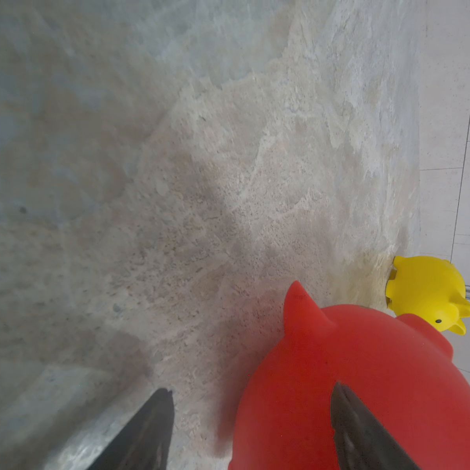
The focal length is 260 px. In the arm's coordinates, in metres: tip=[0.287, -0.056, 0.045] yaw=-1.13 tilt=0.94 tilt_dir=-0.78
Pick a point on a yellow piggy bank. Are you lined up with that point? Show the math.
Yellow piggy bank: at (427, 282)
Spot straight below the gripper: (193, 361)
Error right in the picture ≈ 0.391 m
Error up in the picture ≈ -0.056 m, ignoring height (the point only appears above the landing spot because of the viewpoint)
Picture right, in the arm's axes = (cos(yaw), sin(yaw)) = (cos(-1.13), sin(-1.13)) = (0.427, -0.904)
Picture up, in the arm's axes = (-sin(yaw), cos(yaw)) = (0.904, 0.427)
Move = error right * picture right + error up * picture up = 0.391 * (0.427, -0.904) + (-0.056) * (0.904, 0.427) = (0.116, -0.377) m
Target = tip + move = (0.287, -0.056) + (0.116, -0.377) = (0.403, -0.433) m
Length of the move = sqrt(0.116^2 + (-0.377)^2) = 0.394 m
Lined up (within 0.02 m)? 0.394 >= 0.02, so no
